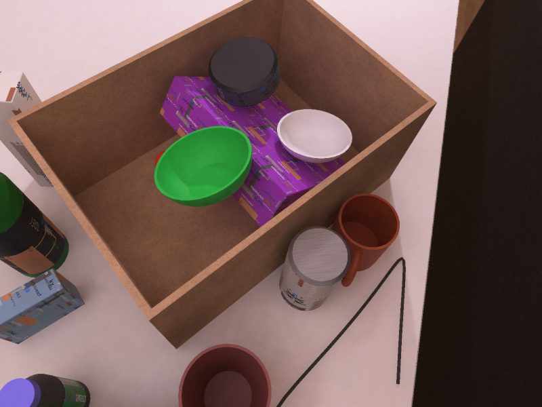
Question: Please compare the mug seen at column 366, row 230 and the box seen at column 36, row 306 and say which is nearer to the camera.
Answer: the box

Question: what is distance of the bowl seen at column 314, row 135 to the camera
Use inches.
Answer: 21.6 inches

Question: Between the can seen at column 244, row 71 and the surface at column 154, row 36, which is nearer the lens?
Answer: the can seen at column 244, row 71

Question: Which sits closer to the camera, the surface at column 257, row 386 or the surface at column 349, row 136, in this frame?
Answer: the surface at column 257, row 386

Question: Tell me the distance from the viewpoint to the surface at column 255, row 21. Use inches.
Answer: 22.4 inches

Question: Please give distance of the mug seen at column 366, row 230 from the surface at column 183, row 302. Use inches.
Answer: 11.7 inches

